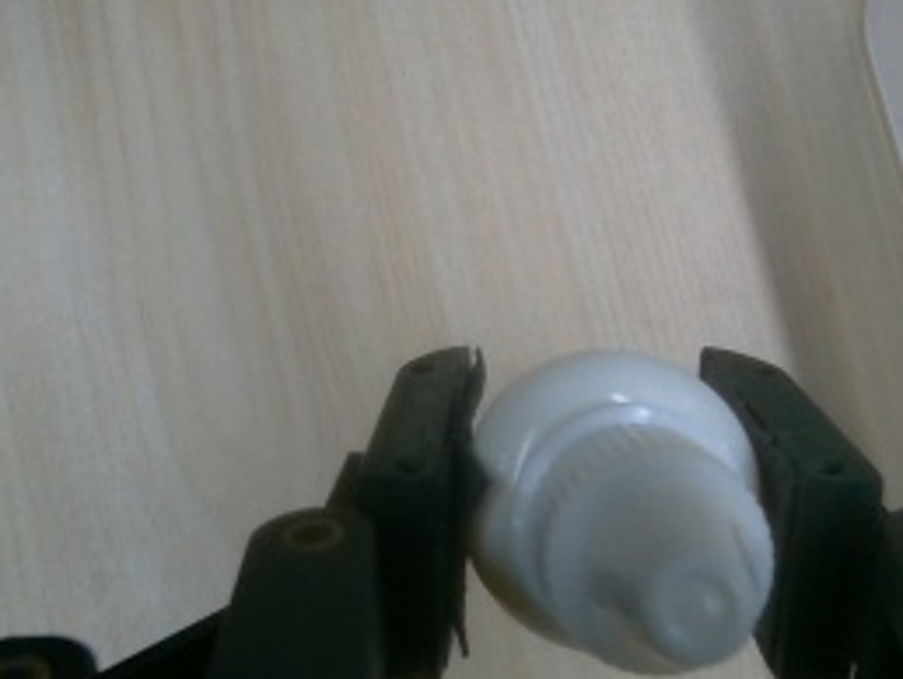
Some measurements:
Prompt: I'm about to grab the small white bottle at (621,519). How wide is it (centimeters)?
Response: roughly 3.0 cm

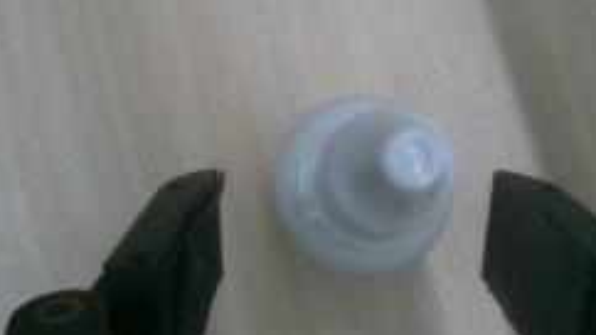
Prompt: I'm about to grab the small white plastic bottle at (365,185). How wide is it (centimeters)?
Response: roughly 4.6 cm

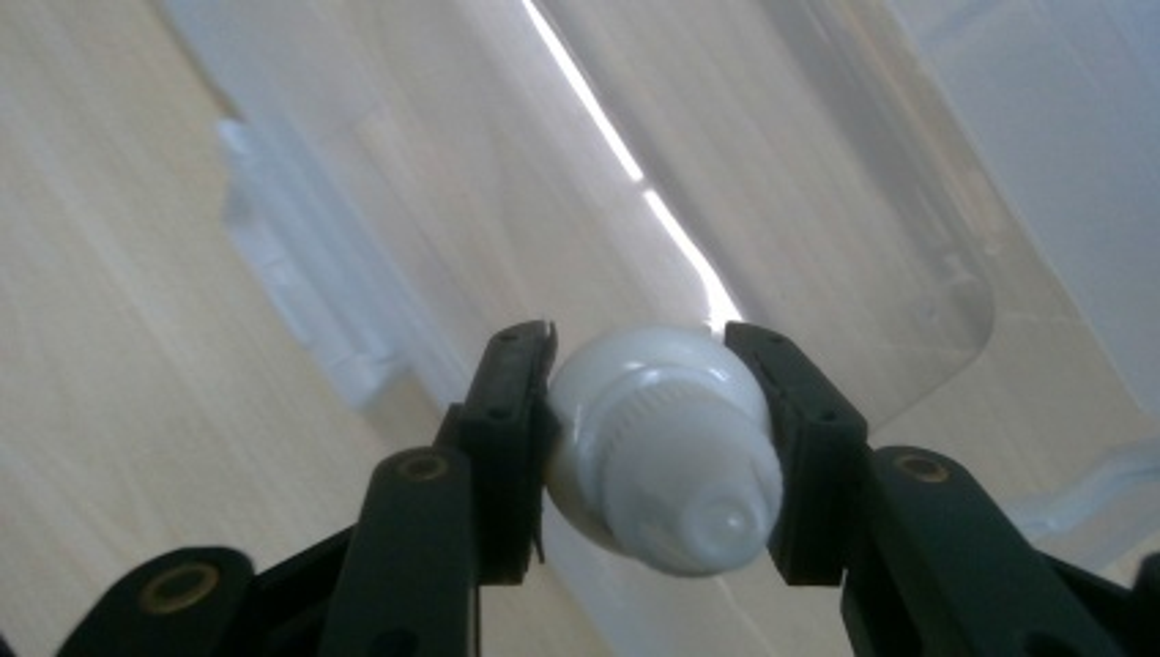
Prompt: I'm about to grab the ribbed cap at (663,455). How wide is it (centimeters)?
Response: roughly 2.1 cm

